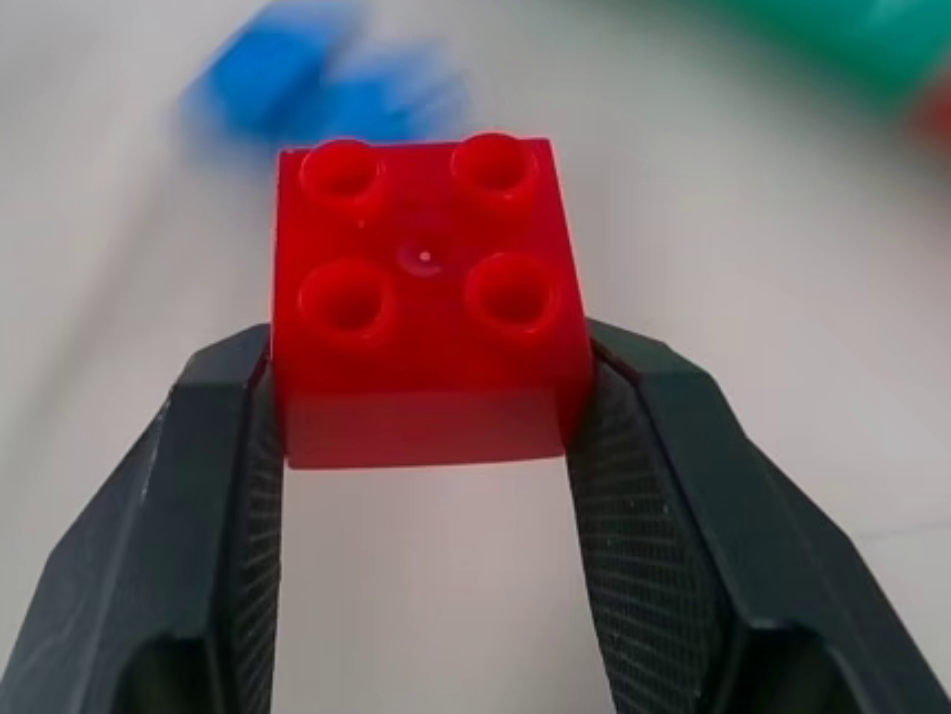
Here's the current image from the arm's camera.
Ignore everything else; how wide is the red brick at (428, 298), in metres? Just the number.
0.030

